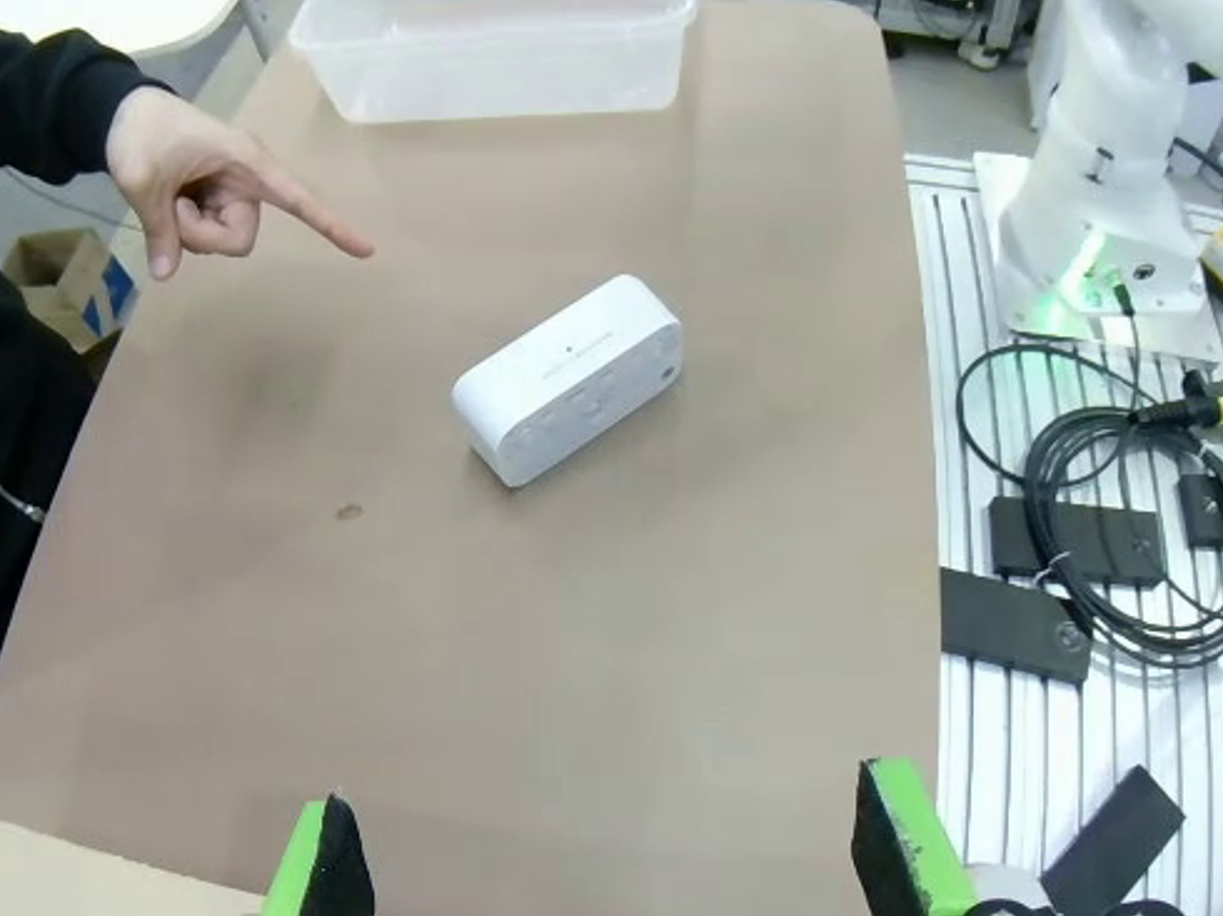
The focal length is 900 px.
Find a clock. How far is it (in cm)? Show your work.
Location: (567, 378)
Endpoints: (472, 445), (671, 312)
Span in pixels = √((671 − 472)² + (445 − 312)²) = 239 px
Actual span ≈ 13.7 cm
Distance from the camera = focal length × actual span ÷ span in pixels = 900 × 13.7 ÷ 239 = 51.6 cm
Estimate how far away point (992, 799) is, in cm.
56.9
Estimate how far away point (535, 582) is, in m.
0.521
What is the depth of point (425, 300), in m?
0.621
